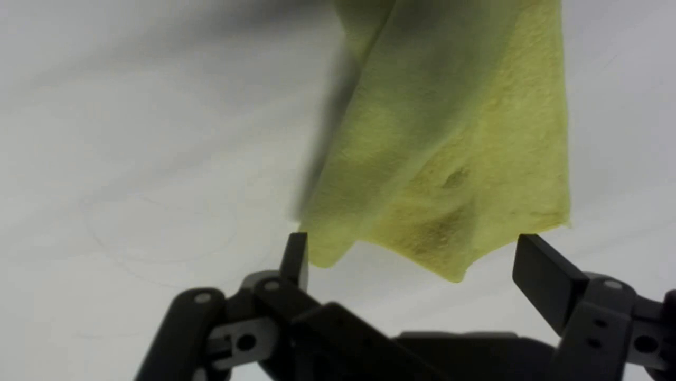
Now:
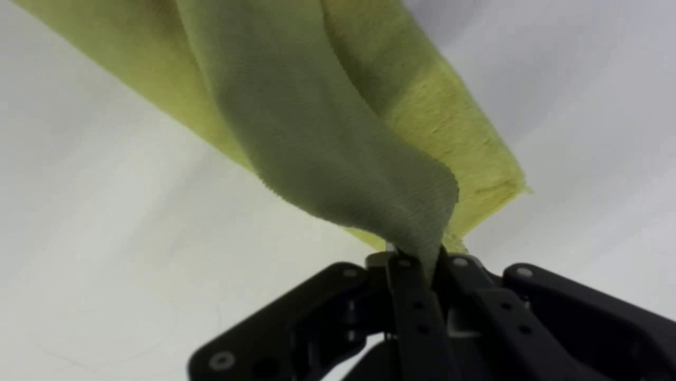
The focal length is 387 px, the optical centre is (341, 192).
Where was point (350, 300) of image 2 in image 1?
on the gripper
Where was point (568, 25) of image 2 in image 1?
[646, 113]
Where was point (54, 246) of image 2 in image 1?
[152, 126]
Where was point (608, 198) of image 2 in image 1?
[599, 254]
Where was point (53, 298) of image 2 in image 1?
[115, 178]
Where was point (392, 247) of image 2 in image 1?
on the gripper
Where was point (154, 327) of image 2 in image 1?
[196, 241]
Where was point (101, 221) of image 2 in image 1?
[213, 120]
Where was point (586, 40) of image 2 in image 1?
[650, 129]
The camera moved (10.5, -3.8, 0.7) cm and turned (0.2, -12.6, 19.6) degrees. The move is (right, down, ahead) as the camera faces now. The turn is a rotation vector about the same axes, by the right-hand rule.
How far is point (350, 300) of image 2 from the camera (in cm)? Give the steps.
Same point in image 1: it moves with the camera, so can't triangulate
Depth by eye ≈ 11.5 cm
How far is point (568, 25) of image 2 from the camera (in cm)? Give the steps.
Same point in image 1: (646, 113)
Lens distortion: small
With the camera's turn undone = (646, 113) rotated by (-0.2, 12.6, -19.6) degrees = (754, -40)
Shift in x = 754 - 568 = 186 px
Pixels from centre = 754 - 341 = 413 px
Depth = (focal length × move right - pixels from centre × move ahead) / shift = (387 × 10.5 - 413 × 0.7) / 186 = (4063.5 - 289.1) / 186 = 3774.4 / 186 = 20.3 cm
